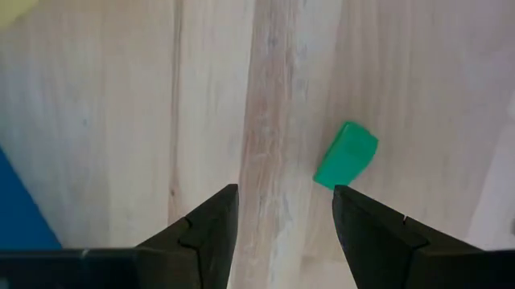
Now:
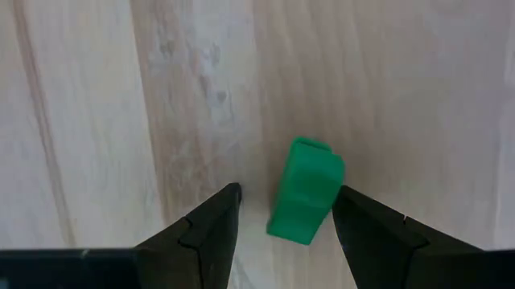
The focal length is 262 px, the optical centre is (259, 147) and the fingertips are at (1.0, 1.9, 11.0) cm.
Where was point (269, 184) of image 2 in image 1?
[320, 149]
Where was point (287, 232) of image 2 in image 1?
[327, 182]
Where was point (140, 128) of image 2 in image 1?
[241, 92]
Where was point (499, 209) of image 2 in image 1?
[483, 198]
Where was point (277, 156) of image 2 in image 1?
[330, 130]
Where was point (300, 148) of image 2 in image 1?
[348, 129]
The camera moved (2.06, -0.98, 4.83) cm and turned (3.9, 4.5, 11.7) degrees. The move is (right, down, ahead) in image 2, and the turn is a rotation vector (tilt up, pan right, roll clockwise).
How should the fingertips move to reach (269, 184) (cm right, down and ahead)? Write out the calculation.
Match in image 1: (320, 149)
Lens distortion: small
Without the rotation = (320, 149) rotated by (-3.9, -4.5, -11.7) degrees = (300, 156)
Shift in x = 300 - 269 = 31 px
Pixels from centre = 300 - 259 = 41 px
Depth = (focal length × move right - pixels from centre × move ahead) / shift = (262 × 2.06 - 41 × 4.83) / 31 = (539.72 - 198.03) / 31 = 341.69 / 31 = 11.0 cm
Right of the camera = (x - centre x) × depth / focal length = (269 - 259) × 11.0 / 262 = 0.4 cm
Down from the camera = (y - centre y) × depth / focal length = (184 - 147) × 11.0 / 262 = 1.6 cm
Offset = (right, down, depth) - fingertips = (0.4, 1.6, 11.0) - (1.0, 1.9, 11.0) = (-0.6, -0.3, 0.0) cm
If I closed now, would that point be between the fingertips? yes
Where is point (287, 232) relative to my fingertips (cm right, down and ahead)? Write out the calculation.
Match in image 1: (327, 182)
Lens distortion: small
Without the rotation = (327, 182) rotated by (-3.9, -4.5, -11.7) degrees = (313, 187)
Shift in y = 187 - 232 = -45 px
Pixels from centre = 187 - 147 = 40 px
Depth = (focal length × move down - pixels from centre × move ahead) / shift = (262 × (-0.98) - 40 × 4.83) / (-45) = (-256.76 - 193.2) / (-45) = -449.96 / (-45) = 10.0 cm
Right of the camera = (x - centre x) × depth / focal length = (287 - 259) × 10.0 / 262 = 1.1 cm
Down from the camera = (y - centre y) × depth / focal length = (232 - 147) × 10.0 / 262 = 3.2 cm
Offset = (right, down, depth) - fingertips = (1.1, 3.2, 10.0) - (1.0, 1.9, 11.0) = (0.1, 1.3, -1.0) cm
If I closed now, would that point be between the fingertips? yes
